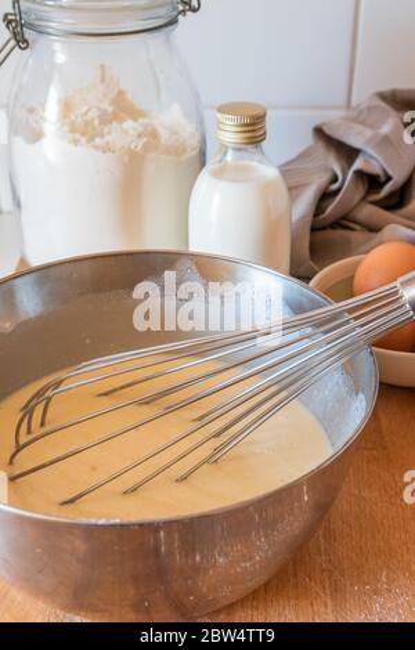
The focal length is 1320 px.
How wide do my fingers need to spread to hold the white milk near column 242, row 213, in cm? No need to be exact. ~7 cm
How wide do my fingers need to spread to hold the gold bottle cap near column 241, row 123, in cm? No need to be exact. ~3 cm
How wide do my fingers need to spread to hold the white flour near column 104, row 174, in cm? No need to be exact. ~12 cm
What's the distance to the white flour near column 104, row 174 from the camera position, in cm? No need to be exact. ~84 cm
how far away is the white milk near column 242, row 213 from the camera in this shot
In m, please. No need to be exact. ~0.83 m
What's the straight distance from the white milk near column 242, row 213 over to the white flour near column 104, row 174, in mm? ~93 mm
